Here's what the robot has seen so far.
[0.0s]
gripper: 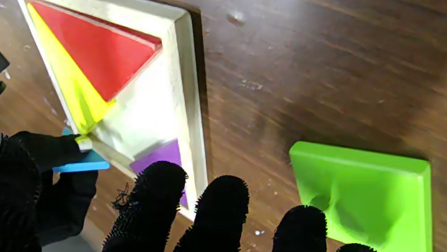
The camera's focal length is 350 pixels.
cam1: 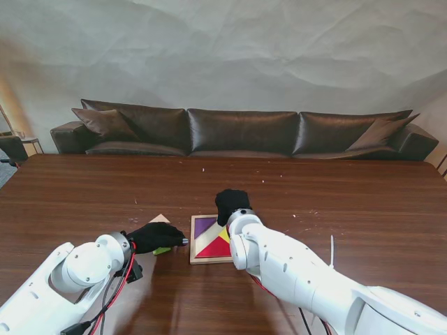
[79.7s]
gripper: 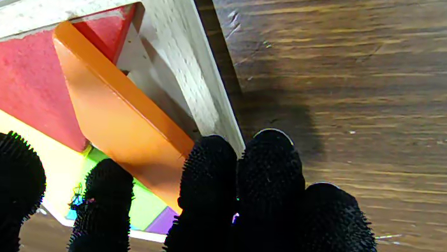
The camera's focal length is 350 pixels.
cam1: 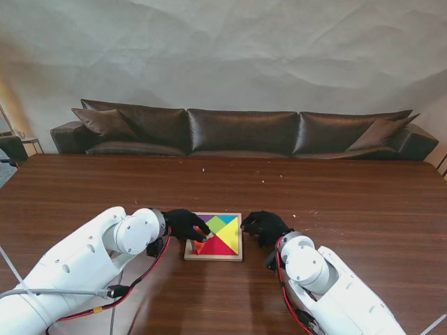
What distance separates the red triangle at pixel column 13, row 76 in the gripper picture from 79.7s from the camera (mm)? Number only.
136
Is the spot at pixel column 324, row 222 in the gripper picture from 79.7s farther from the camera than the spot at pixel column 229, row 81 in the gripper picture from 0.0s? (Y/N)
N
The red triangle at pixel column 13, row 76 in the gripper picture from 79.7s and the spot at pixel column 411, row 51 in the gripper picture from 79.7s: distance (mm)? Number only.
141
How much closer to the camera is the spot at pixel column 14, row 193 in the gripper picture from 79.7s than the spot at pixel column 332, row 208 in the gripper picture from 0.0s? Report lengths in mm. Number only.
92
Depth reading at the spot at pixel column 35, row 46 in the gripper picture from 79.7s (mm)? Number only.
120
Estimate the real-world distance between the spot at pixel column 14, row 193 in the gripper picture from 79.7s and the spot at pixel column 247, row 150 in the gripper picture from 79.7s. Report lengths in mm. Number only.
57
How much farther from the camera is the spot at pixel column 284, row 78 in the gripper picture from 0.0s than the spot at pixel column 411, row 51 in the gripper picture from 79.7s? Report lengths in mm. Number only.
44
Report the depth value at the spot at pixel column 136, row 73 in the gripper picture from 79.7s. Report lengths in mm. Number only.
111
